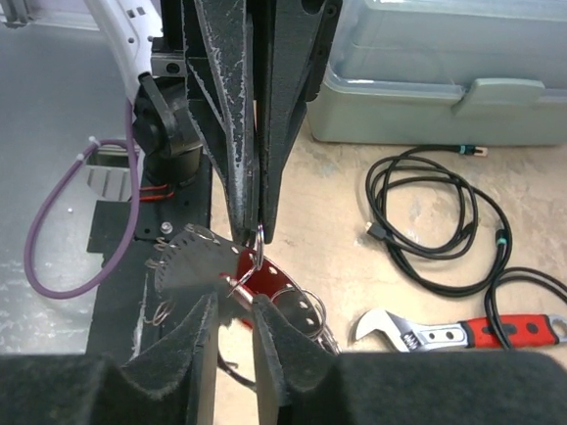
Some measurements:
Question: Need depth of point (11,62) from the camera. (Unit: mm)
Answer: 550 mm.

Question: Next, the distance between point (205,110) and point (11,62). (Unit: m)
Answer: Somewhere around 0.527 m.

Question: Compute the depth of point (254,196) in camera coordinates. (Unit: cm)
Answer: About 14.5 cm from the camera.

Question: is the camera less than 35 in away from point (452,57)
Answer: Yes.

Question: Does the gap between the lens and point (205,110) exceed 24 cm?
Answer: No.

